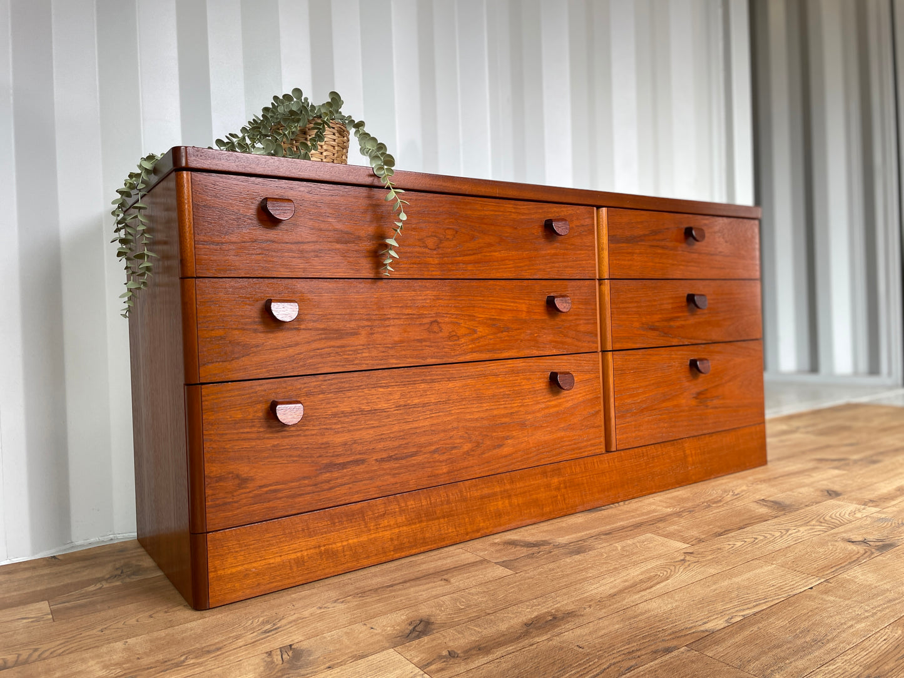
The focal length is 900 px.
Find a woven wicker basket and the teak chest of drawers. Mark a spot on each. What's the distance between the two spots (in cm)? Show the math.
Woven wicker basket: pixel (327, 144), depth ≈ 173.9 cm
Teak chest of drawers: pixel (423, 364), depth ≈ 173.7 cm
Gap across the image ≈ 46.5 cm
Depth gap = 173.9 - 173.7 = 0.2 cm
Total distance = √(gap across the image² + depth gap²) = √(46.5² + 0.2²) = 46.5 cm
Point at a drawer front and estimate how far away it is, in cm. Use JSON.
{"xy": [368, 221], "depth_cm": 167.9}
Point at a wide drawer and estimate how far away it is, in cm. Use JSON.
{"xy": [382, 322], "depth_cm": 169.0}
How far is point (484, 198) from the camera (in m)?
1.827
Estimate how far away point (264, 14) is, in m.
2.135
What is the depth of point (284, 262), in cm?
159.1
